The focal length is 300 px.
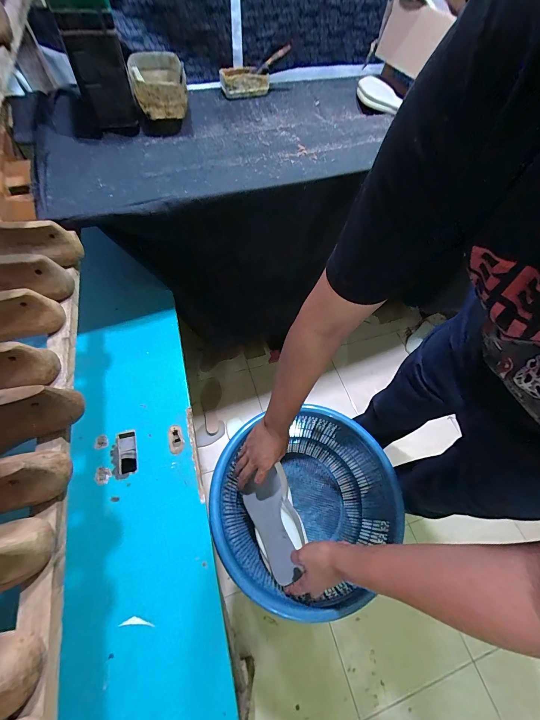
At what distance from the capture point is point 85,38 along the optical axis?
1.927 feet

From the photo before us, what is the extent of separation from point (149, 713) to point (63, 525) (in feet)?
1.132

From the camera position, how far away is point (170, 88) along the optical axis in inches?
26.37

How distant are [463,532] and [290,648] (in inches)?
24.99

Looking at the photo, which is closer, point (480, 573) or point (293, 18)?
point (480, 573)

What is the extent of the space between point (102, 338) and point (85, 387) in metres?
0.128

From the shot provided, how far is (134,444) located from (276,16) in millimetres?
1195

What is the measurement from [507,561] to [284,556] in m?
0.411

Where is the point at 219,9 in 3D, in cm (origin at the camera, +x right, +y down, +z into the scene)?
(-13.4, -91.9, 77.6)

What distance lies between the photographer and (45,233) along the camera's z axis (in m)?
0.473

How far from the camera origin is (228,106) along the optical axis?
75.8cm

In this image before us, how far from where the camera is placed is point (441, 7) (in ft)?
2.474

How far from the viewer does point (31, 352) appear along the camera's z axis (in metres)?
0.372

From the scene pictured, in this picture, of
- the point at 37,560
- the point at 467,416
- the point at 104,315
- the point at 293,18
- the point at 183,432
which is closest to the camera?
the point at 37,560

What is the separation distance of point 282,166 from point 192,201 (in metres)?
0.219

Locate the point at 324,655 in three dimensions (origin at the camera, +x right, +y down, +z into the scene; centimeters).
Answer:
(16.6, 90.3, 90.5)

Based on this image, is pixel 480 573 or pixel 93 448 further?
pixel 93 448

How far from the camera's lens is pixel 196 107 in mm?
727

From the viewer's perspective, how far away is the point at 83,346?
0.715m

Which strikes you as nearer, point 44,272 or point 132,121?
point 44,272

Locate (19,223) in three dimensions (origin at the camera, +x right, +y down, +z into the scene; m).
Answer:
(-0.387, -0.211, 0.458)

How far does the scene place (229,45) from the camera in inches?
32.04

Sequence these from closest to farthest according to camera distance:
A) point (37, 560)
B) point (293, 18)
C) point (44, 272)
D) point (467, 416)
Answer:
point (37, 560), point (44, 272), point (467, 416), point (293, 18)
